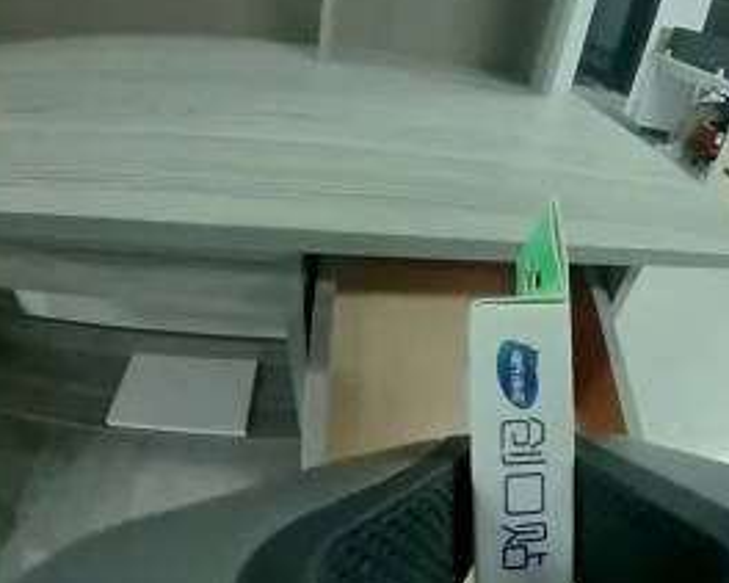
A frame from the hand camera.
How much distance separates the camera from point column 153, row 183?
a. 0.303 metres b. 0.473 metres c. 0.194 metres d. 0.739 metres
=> c
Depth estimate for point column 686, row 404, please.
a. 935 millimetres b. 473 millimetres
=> a
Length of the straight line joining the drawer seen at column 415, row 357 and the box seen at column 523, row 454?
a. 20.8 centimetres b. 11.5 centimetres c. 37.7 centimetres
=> a
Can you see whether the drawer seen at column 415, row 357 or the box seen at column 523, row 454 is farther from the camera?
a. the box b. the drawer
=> b
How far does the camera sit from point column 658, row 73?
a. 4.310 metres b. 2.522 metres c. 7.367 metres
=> b
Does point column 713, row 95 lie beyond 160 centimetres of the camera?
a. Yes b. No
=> a
